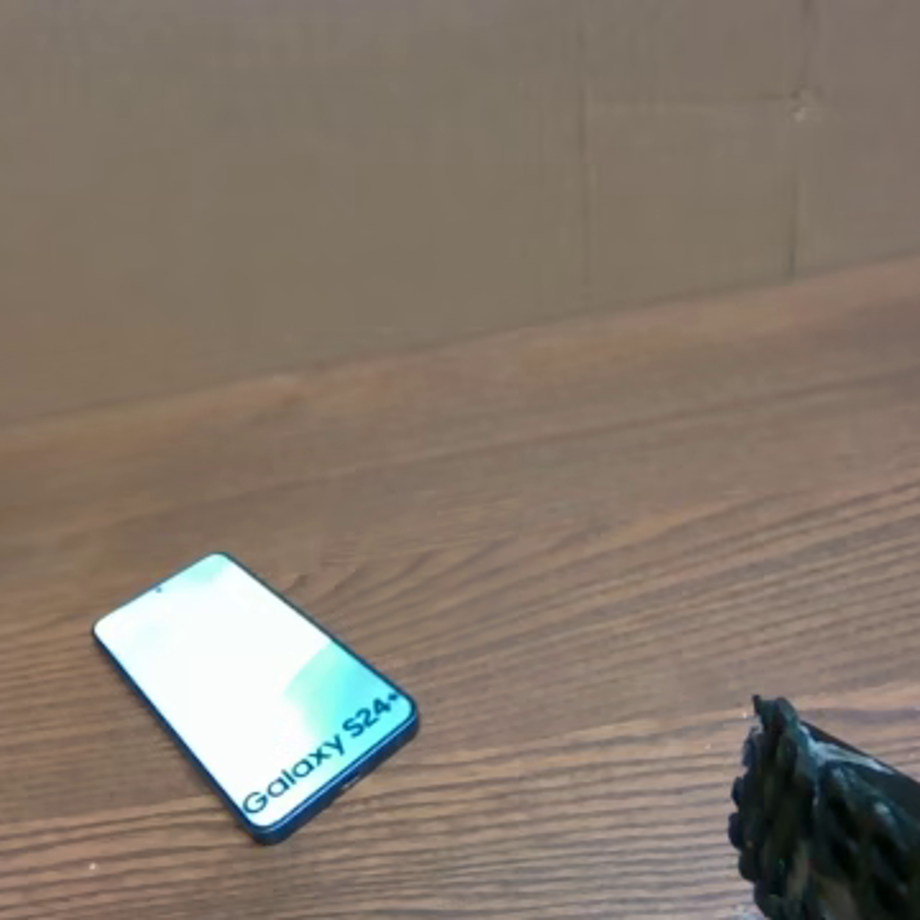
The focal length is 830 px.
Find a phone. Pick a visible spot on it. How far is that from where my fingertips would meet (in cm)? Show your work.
Where the fingertips would meet: pixel (349, 755), depth ≈ 9.5 cm
Phone: pixel (284, 714), depth ≈ 31.8 cm
Ahead = object depth - fingertip depth = 31.8 - 9.5 = 22.3 cm
Right of the fingertips ≈ -2.7 cm
Down from the fingertips ≈ 6.3 cm
Distance = √(ahead² + right² + down²) = √(22.3² + (-2.7)² + 6.3²) = 23.3 cm
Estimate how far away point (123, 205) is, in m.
0.573
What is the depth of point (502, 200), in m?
0.577
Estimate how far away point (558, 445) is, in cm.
46.5
